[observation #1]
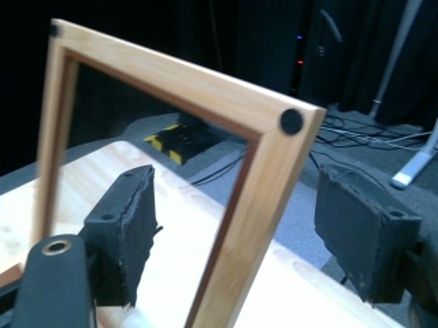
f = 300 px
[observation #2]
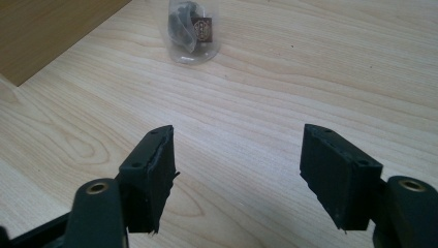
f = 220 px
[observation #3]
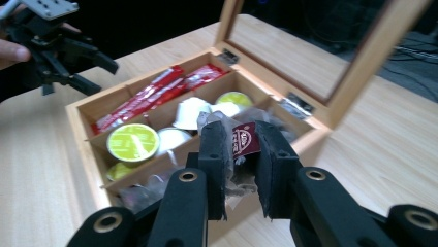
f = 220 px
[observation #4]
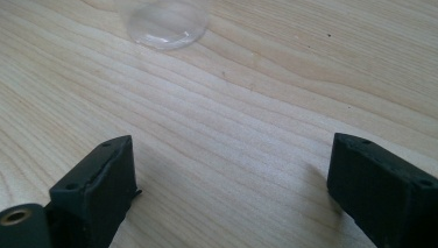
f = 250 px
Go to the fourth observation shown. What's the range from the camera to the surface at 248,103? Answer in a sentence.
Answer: The scene depth at the surface at 248,103 is 0.4 feet.
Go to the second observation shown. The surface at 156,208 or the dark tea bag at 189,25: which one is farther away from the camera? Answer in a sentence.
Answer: Of the surface at 156,208 and the dark tea bag at 189,25, the more remote from the camera is the dark tea bag at 189,25.
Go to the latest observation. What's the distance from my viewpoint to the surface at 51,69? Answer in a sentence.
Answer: The range from the camera to the surface at 51,69 is 0.4 feet.
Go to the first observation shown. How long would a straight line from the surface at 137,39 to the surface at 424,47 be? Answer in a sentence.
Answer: A straight line from the surface at 137,39 to the surface at 424,47 would be 4.8 feet long.
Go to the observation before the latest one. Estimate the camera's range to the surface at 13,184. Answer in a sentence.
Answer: The surface at 13,184 lies at roughly 1.0 feet from the camera.
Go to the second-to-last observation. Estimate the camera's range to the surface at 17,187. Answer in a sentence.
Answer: Measured from the camera, the surface at 17,187 is 1.0 feet away.
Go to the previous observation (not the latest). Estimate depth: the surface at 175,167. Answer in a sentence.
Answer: The surface at 175,167 is at a depth of 0.8 feet.
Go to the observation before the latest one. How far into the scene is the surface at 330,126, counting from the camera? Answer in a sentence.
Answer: The surface at 330,126 appears at a camera distance of 0.8 feet.
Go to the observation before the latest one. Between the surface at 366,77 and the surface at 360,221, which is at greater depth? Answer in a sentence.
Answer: Ranking the surface at 366,77 and the surface at 360,221 by depth, the farther comes out as the surface at 366,77.
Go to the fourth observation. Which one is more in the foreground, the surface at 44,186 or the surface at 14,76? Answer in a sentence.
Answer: When the surface at 44,186 and the surface at 14,76 are compared by distance to the camera, the closer is the surface at 44,186.
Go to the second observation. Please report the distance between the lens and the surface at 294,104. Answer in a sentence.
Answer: Looking through the camera, the surface at 294,104 is about 0.5 feet away.
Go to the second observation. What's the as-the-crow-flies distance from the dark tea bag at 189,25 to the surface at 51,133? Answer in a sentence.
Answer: The direct distance between the dark tea bag at 189,25 and the surface at 51,133 works out to 0.4 feet.
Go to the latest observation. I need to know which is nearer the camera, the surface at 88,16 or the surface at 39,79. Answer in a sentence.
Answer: Of the surface at 88,16 and the surface at 39,79, the one in front from the camera's view is the surface at 39,79.
